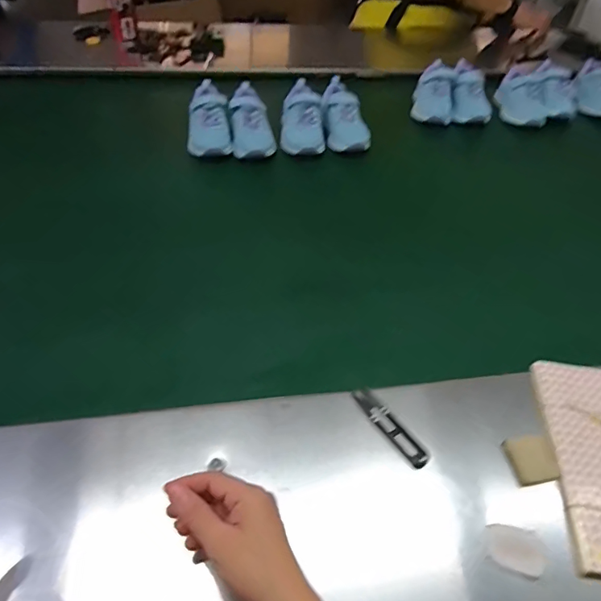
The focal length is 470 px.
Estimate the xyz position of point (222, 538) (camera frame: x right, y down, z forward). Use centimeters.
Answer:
(-5.8, 17.7, 35.1)

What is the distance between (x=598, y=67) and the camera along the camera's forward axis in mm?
1039

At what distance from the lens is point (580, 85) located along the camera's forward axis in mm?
1009

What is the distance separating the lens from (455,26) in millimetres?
1285

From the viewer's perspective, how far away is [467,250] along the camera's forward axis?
0.810m

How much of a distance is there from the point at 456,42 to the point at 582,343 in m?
0.970

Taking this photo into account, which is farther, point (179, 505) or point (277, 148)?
point (277, 148)

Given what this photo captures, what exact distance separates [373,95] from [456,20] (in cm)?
47.2

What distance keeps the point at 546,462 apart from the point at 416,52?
3.837 ft

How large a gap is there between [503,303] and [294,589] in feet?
2.049

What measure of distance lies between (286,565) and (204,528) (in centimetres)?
6.7

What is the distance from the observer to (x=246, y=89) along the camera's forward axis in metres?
0.857

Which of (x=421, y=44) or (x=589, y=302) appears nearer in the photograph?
(x=589, y=302)

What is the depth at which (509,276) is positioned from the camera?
2.637 ft

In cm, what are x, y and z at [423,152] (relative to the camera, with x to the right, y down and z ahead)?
(22.8, -27.4, 86.6)

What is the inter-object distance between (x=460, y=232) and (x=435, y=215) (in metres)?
0.052

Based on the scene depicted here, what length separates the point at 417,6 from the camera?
1.191m

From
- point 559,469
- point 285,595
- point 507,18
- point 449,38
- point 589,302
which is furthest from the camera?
point 449,38

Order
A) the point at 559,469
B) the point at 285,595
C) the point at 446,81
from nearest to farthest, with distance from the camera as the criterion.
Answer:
the point at 285,595
the point at 559,469
the point at 446,81

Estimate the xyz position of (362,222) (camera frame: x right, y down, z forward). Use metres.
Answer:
(0.110, -0.138, 0.832)

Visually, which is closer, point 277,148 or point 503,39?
point 277,148

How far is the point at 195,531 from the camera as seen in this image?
35.2 centimetres

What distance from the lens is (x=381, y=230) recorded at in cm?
82.7
